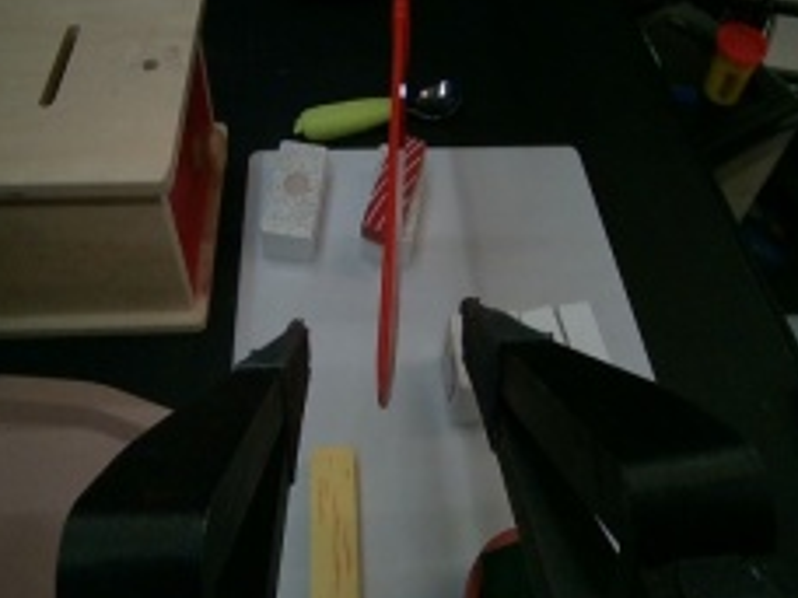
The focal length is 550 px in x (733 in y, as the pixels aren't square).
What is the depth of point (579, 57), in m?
0.523
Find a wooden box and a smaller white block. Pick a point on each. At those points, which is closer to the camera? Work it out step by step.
Wooden box: pixel (78, 148), depth ~ 28.7 cm
Smaller white block: pixel (295, 197), depth ~ 38.8 cm
Comparison: 28.7 < 38.8
Closer: wooden box
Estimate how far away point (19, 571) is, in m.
0.283
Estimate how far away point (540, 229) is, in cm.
41.3
